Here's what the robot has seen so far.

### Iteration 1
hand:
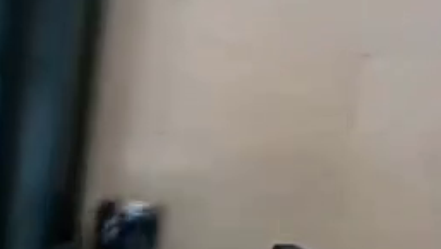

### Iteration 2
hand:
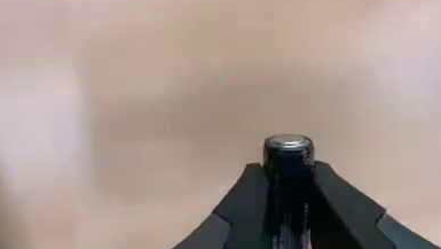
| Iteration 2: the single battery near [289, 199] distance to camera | 3.7 inches |

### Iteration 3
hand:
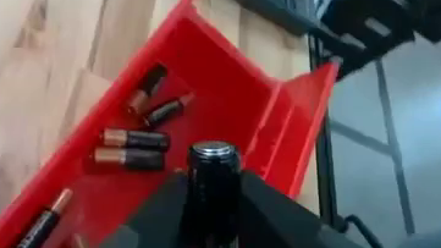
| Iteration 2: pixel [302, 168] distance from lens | 3.7 inches |
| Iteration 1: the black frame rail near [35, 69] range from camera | 3.9 inches |
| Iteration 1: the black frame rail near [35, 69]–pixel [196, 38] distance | 1.3 inches |
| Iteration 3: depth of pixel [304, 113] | 10.5 inches |
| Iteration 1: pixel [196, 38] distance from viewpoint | 4.5 inches |
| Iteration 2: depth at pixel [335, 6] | 4.5 inches |
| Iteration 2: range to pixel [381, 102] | 4.8 inches |
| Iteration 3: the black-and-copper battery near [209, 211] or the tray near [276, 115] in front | the black-and-copper battery |
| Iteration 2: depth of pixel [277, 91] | 4.8 inches |
